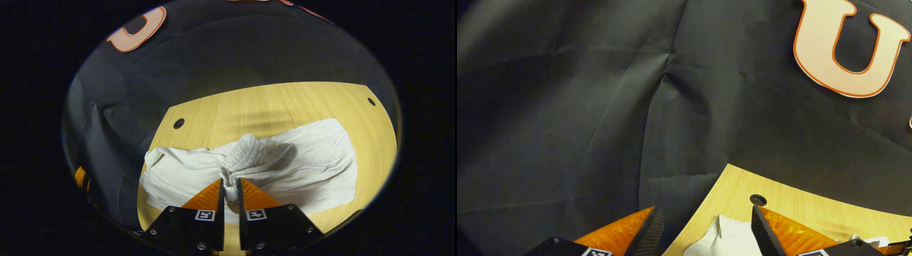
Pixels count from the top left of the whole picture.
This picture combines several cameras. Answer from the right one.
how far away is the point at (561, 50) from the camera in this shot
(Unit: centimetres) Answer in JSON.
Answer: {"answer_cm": 29.6}
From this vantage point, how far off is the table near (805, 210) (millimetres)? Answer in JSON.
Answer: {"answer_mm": 489}
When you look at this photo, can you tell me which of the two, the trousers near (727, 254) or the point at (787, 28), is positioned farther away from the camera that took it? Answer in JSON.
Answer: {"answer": "point at (787, 28)"}
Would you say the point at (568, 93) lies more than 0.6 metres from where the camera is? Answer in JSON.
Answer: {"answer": false}
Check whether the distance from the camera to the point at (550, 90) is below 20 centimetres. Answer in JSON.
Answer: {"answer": false}
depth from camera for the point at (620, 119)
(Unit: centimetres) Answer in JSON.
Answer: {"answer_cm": 47.8}
